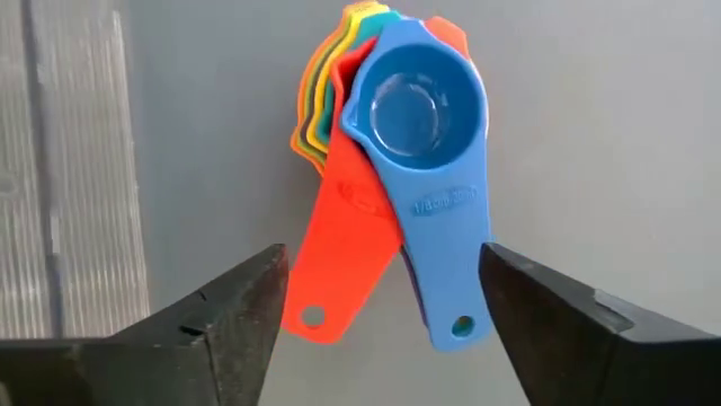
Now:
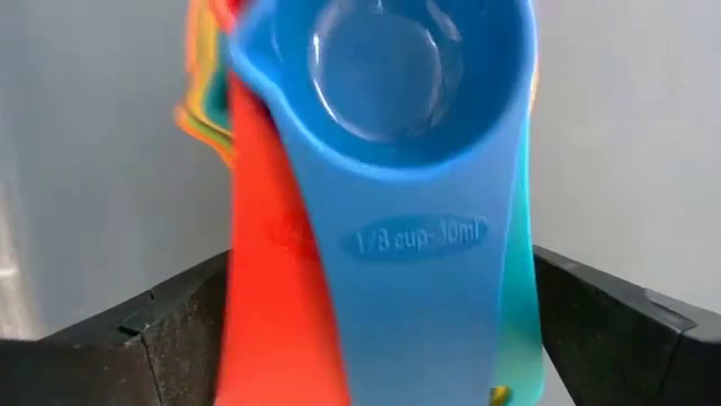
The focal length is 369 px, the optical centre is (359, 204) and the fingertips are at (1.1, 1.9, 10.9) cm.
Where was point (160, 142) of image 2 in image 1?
[253, 156]
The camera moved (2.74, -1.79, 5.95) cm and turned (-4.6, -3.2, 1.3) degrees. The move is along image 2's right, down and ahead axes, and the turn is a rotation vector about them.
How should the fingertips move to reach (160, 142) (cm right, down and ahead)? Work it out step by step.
In image 1: (253, 156)
Lens distortion: small
With the camera's turn undone = (253, 156) rotated by (4.6, 3.2, -1.3) degrees = (272, 129)
Disparity in x = 272 − 160 = 112 px
Pixels from centre = 272 − 359 = -87 px
Depth = (focal length × move right − pixels from centre × move ahead) ÷ disparity = (369 × 2.74 − (-87) × 5.95) ÷ 112 = (1011.06 − (-517.65)) ÷ 112 = 1528.71 ÷ 112 = 13.6 cm
Right of the camera = (x − centre x) × depth ÷ focal length = (160 − 359) × 13.6 ÷ 369 = -7.3 cm
Down from the camera = (y − centre y) × depth ÷ focal length = (142 − 204) × 13.6 ÷ 369 = -2.3 cm
Offset = (right, down, depth) − fingertips = (-7.3, -2.3, 13.6) − (1.1, 1.9, 10.9) = (-8.4, -4.2, 2.7) cm
Between the fingers? no
